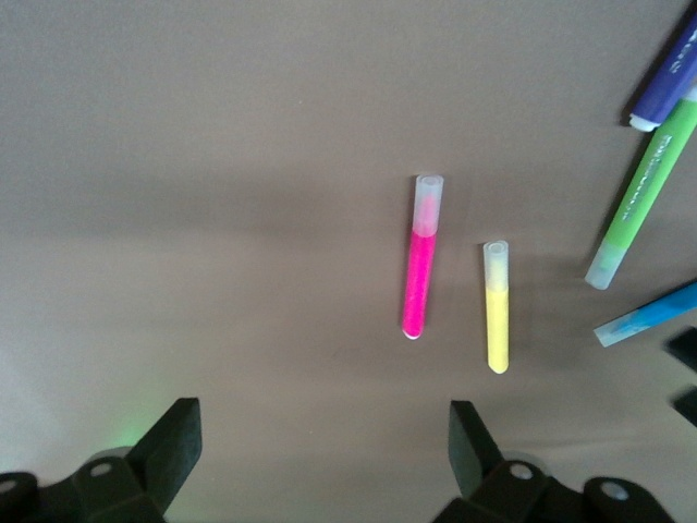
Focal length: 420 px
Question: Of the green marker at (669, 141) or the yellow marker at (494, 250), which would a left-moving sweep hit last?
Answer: the yellow marker

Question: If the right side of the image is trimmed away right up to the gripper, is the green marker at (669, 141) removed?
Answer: yes

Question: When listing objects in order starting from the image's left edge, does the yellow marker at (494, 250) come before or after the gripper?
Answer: after

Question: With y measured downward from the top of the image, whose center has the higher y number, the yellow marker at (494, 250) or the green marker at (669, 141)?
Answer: the yellow marker

